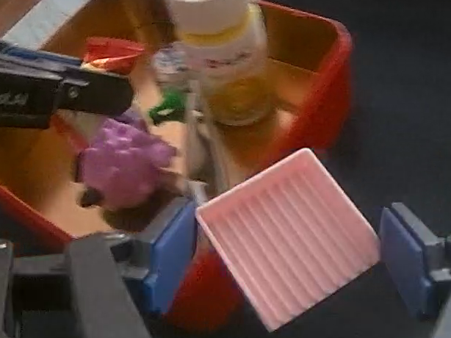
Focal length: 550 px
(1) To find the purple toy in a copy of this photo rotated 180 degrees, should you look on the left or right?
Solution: right
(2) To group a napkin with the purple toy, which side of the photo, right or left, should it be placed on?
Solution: left
